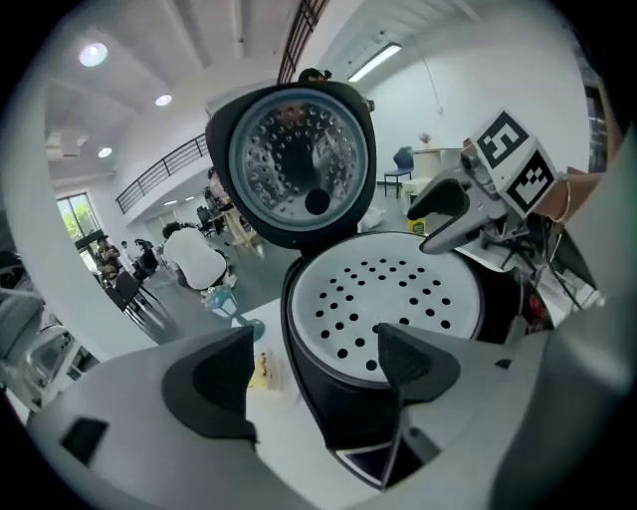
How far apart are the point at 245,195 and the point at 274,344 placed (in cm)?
34.9

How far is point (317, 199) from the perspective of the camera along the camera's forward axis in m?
0.260

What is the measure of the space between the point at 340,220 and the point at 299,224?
8.3cm

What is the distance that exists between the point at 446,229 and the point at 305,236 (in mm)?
220

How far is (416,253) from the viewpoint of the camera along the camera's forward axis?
216 mm

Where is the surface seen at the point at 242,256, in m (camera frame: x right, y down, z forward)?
(-1.188, 0.029, 2.196)

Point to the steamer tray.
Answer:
[383, 300]

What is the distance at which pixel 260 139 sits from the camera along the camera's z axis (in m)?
0.177

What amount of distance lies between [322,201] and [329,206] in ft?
0.059

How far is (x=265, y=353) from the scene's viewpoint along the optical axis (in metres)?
0.328

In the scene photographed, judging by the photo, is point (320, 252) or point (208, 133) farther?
point (320, 252)

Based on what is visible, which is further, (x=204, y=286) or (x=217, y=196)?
(x=217, y=196)

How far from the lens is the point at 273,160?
20.1 centimetres

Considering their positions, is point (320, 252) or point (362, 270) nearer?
point (362, 270)

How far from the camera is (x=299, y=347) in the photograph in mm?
146

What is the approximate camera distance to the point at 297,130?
0.618 feet

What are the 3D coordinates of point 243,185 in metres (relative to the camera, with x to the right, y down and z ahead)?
(-0.111, -0.102, 0.197)

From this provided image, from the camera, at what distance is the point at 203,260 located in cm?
123.1
